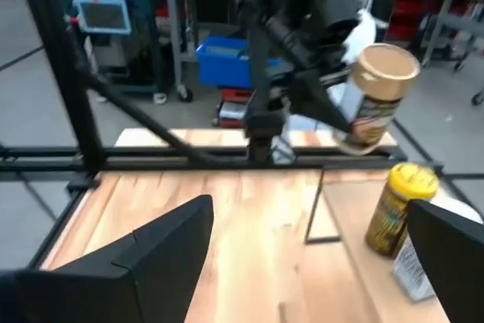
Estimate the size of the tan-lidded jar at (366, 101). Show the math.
Actual size ≈ 12.3 cm
Edge pixels: (340, 149), (398, 47)
Size in pixels = √((398 - 340)² + (149 - 47)²) = 117 px
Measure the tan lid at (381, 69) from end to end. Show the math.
Actual size ≈ 5.4 cm
Edge pixels: (360, 55), (408, 86)
Size in pixels = √((408 - 360)² + (86 - 55)²) = 57 px
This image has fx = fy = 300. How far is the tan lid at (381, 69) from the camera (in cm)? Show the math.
Distance = focal length × actual size / size in pixels = 300 × 5.4 / 57 = 28.4 cm
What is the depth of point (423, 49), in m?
4.122
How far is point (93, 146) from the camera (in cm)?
62.4
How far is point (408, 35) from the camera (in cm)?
415.4
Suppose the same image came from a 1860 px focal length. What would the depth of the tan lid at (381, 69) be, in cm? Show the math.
Distance = focal length × actual size / size in pixels = 1860 × 5.4 / 57 = 176.2 cm
